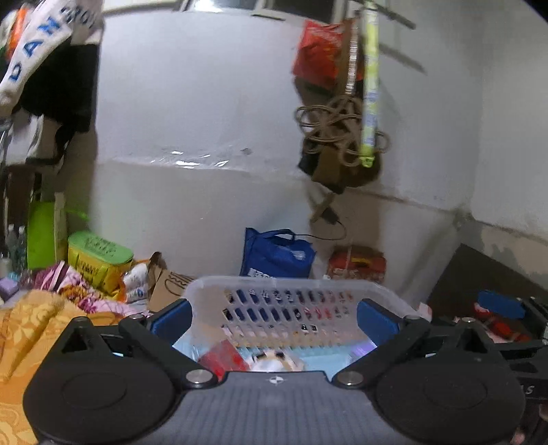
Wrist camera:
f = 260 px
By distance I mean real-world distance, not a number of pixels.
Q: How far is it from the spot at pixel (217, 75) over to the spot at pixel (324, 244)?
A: 80cm.
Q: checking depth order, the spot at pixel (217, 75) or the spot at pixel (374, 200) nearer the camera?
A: The spot at pixel (217, 75).
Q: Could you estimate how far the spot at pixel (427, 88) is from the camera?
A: 88cm.
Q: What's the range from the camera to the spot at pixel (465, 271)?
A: 102cm.
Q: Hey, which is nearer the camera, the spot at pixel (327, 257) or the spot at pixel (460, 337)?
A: The spot at pixel (460, 337).
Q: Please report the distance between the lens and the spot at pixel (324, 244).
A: 105cm.
